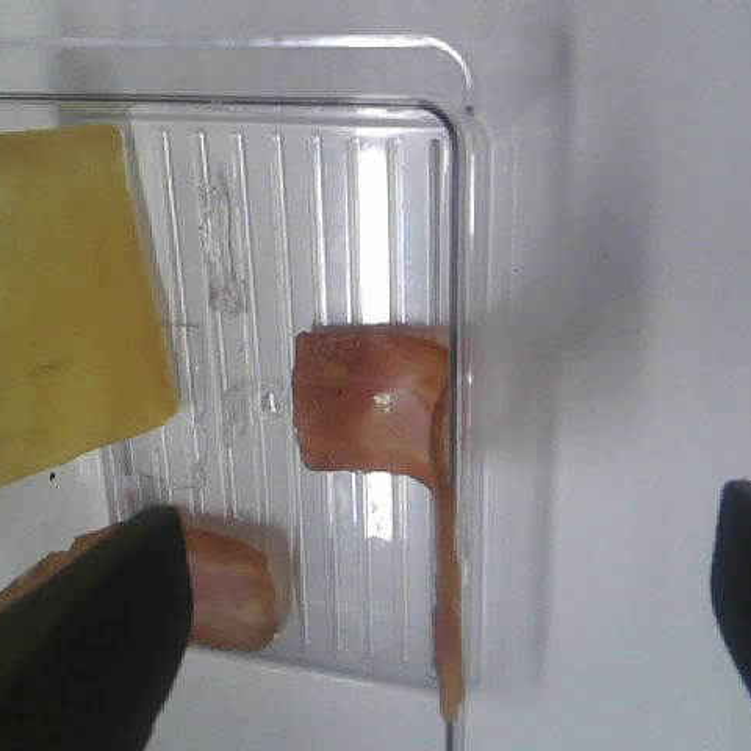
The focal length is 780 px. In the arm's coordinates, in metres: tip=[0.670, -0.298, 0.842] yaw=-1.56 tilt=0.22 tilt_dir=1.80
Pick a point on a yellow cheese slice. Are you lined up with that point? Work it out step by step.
Yellow cheese slice: at (52, 355)
Going straight down, the gripper lands at: (507, 313)
Gap right in the image ≈ -0.115 m
Gap up in the image ≈ -0.010 m
Image right, in the arm's axes = (cos(yaw), sin(yaw)) = (cos(-1.56), sin(-1.56)) = (0.011, -1.000)
Image up, in the arm's axes = (-sin(yaw), cos(yaw)) = (1.000, 0.011)
Move = gap right × image right + gap up × image up = -0.115 × (0.011, -1.000) + (-0.010) × (1.000, 0.011) = (-0.011, 0.115) m
Target = tip + move = (0.670, -0.298) + (-0.011, 0.115) = (0.659, -0.183) m
Length of the move = √((-0.011)² + 0.115²) = 0.116 m
Lined up (within 0.02 m)? 0.116 ≥ 0.02, so no
